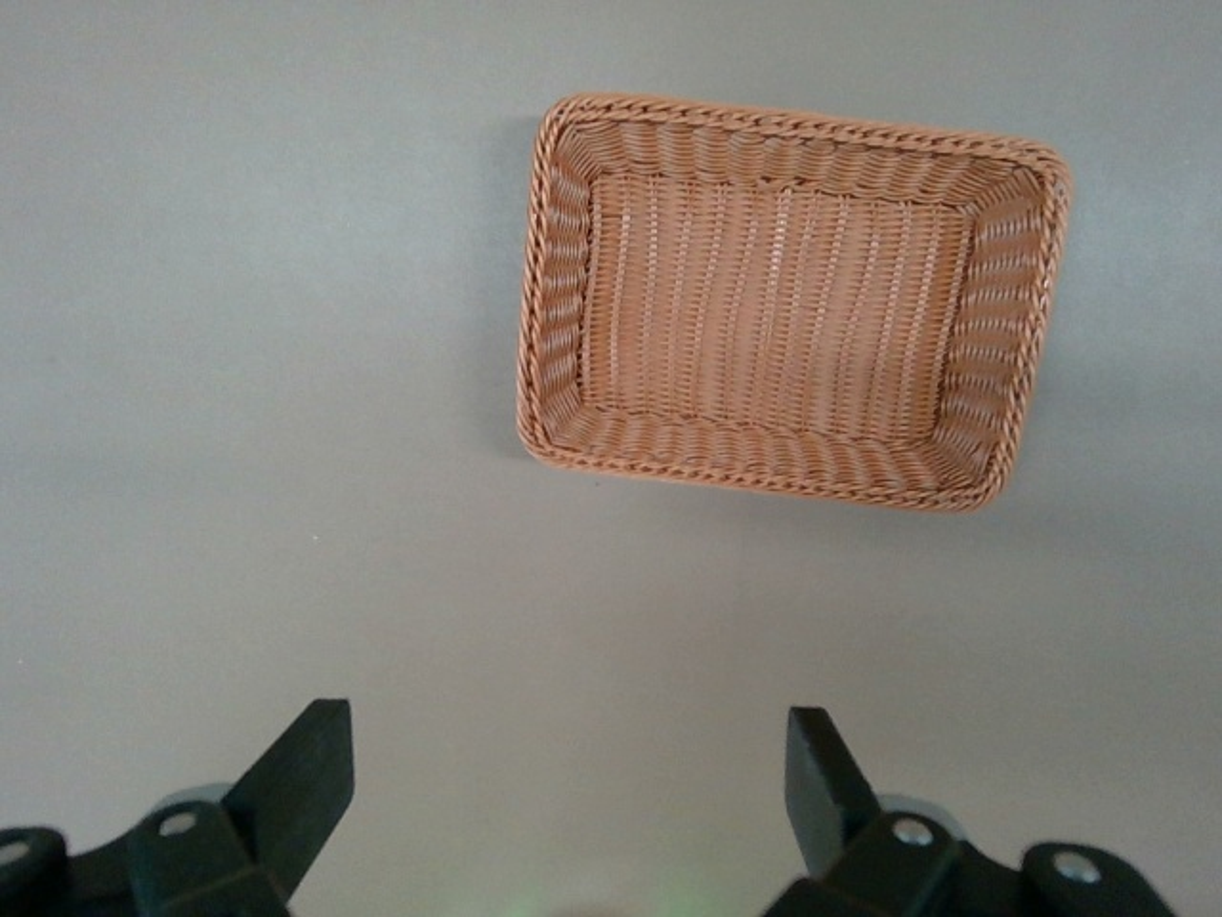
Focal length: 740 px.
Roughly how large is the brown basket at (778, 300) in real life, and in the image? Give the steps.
Real size ≈ 34.5 cm
Opposite edges: (525, 272), (1042, 332)
Apparent size = √((1042 − 525)² + (332 − 272)²) = 520 px
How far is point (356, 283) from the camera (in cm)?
55.7
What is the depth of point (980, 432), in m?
0.525
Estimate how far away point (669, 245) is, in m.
0.540
